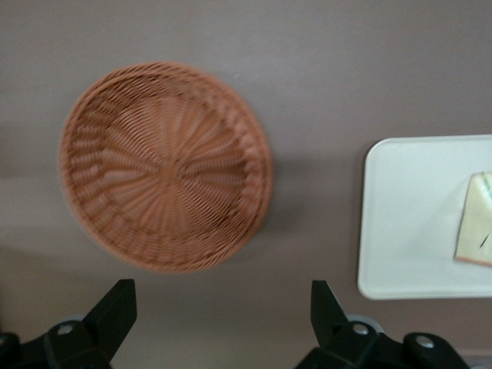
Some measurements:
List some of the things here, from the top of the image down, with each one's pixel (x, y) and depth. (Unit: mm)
1. brown wicker basket: [164, 165]; 444 mm
2. white rectangular tray: [414, 194]; 453 mm

